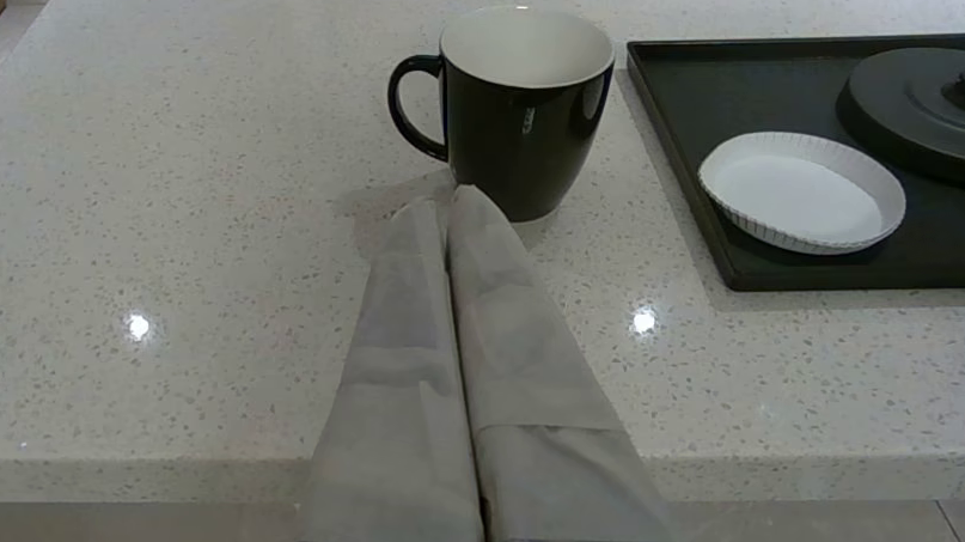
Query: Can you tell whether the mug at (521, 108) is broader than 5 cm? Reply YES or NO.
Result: YES
